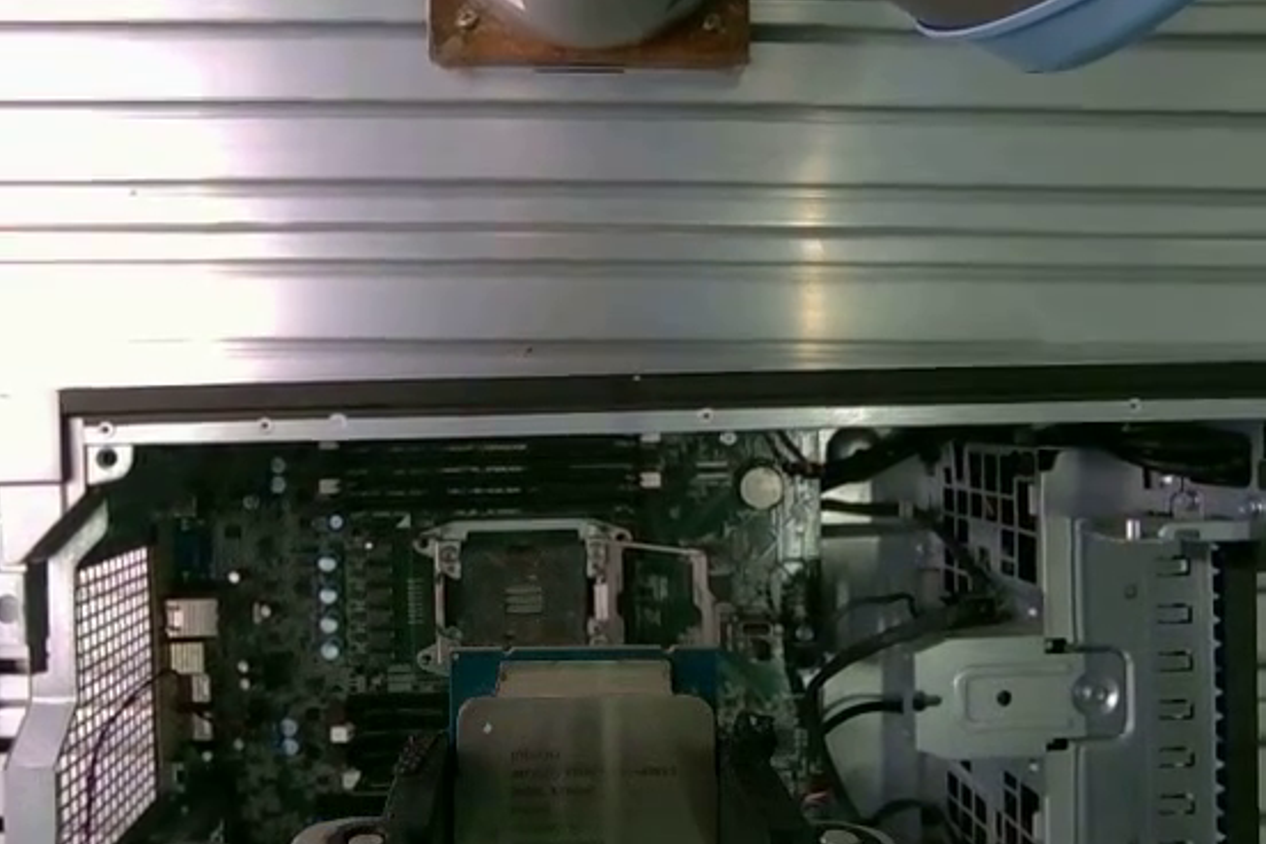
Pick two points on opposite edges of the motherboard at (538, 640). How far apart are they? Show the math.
Actual size ≈ 30.2 cm
Edges: (171, 660), (822, 625)
Size in the image = √((822 − 171)² + (660 − 625)²) = 652 px
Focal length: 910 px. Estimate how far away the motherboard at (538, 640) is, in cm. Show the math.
Distance = focal length × actual size ÷ size in the image = 910 × 30.2 ÷ 652 = 42.2 cm
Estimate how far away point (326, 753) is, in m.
0.432
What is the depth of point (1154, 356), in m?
0.458
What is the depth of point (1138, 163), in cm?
45.8
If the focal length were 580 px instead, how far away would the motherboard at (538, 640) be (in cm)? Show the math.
Distance = focal length × actual size ÷ size in the image = 580 × 30.2 ÷ 652 = 26.9 cm
